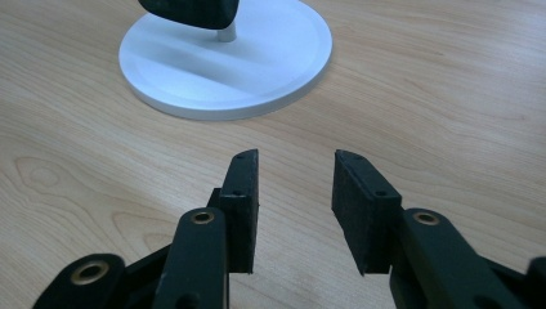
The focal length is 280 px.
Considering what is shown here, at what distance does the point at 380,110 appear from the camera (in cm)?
23.3

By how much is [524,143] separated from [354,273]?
0.172 metres

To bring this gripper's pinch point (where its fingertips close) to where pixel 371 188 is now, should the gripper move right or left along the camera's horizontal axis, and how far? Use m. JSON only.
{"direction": "right", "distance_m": 0.018}

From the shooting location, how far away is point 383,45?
28.7 cm

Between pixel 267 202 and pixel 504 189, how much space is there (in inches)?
6.31

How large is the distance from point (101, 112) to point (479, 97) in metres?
0.324

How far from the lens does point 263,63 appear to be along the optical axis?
0.254 metres

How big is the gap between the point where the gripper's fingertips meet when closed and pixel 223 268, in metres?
0.063

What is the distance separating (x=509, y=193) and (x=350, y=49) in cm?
18.3

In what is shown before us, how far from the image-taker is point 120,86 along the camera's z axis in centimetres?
25.3

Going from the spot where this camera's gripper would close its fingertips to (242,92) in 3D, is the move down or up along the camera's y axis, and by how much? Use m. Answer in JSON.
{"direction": "up", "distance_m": 0.058}

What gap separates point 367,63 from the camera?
26.9 centimetres

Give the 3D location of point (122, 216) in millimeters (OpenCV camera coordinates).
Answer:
(-95, 40, 178)

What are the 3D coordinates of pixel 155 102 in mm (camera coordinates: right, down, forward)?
(-96, -43, 230)

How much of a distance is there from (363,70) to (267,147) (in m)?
0.129

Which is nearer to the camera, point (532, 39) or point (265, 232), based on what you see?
point (265, 232)

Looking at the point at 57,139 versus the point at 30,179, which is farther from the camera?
the point at 57,139

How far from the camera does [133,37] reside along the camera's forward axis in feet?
0.918

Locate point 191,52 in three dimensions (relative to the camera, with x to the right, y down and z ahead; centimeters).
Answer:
(-7.7, -9.8, 26.6)

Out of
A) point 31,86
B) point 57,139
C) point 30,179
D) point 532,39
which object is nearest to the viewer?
point 30,179

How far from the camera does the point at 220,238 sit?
63 millimetres

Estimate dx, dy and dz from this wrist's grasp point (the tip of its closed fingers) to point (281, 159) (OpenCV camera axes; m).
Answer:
(-0.002, -0.003, 0.092)

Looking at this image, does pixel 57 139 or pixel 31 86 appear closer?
pixel 57 139

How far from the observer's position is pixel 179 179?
0.639 ft

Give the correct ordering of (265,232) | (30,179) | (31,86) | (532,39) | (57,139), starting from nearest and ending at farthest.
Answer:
1. (265,232)
2. (30,179)
3. (57,139)
4. (31,86)
5. (532,39)

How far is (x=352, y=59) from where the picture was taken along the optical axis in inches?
10.75

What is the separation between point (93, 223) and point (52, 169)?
0.061 meters
